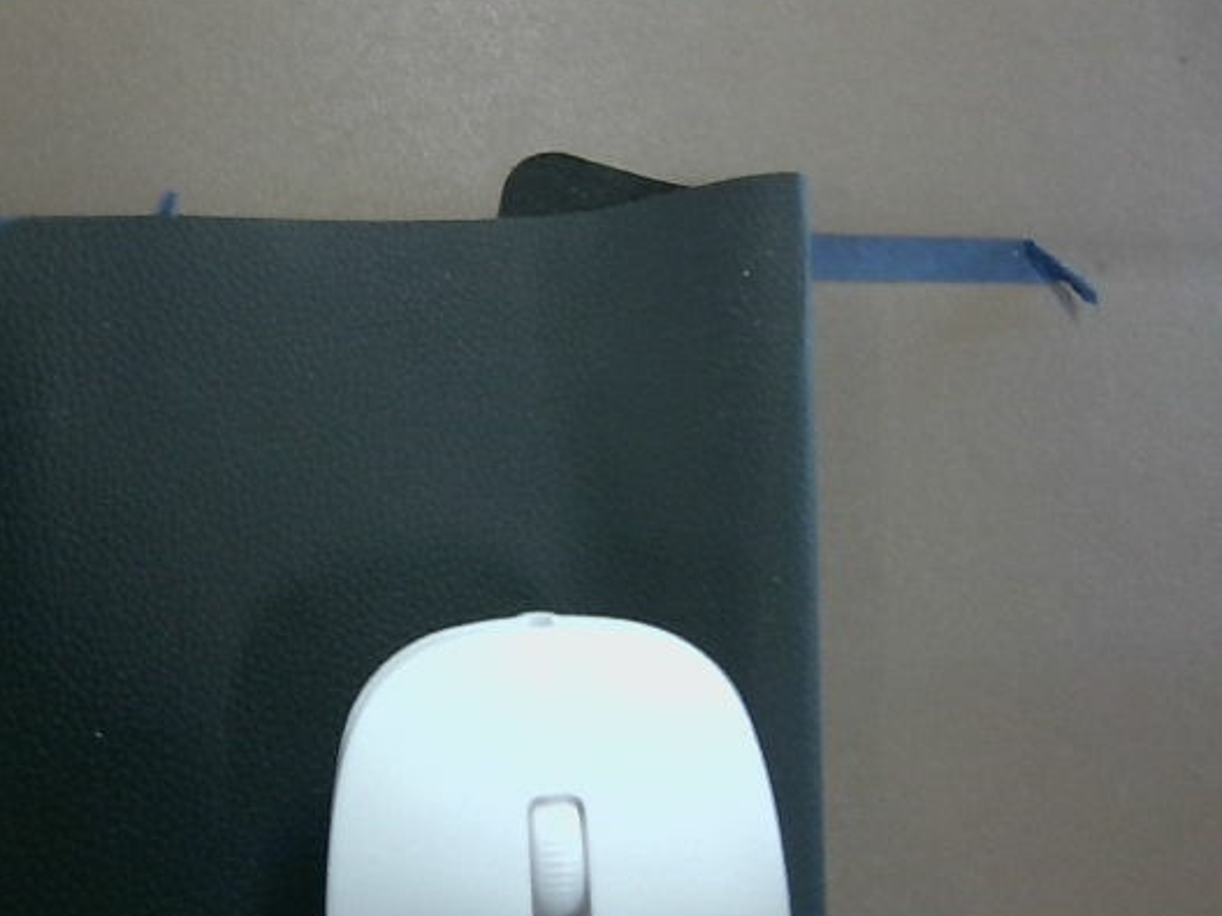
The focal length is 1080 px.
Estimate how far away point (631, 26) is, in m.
0.223
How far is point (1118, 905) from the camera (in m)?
0.197
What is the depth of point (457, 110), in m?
0.209
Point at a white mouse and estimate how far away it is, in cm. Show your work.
Location: (555, 826)
Edges: (335, 810), (773, 810)
Size in pixels = 773 − 335 = 438 px
True size ≈ 5.4 cm
Depth = focal length × true size / size in pixels = 1080 × 5.4 / 438 = 13.3 cm
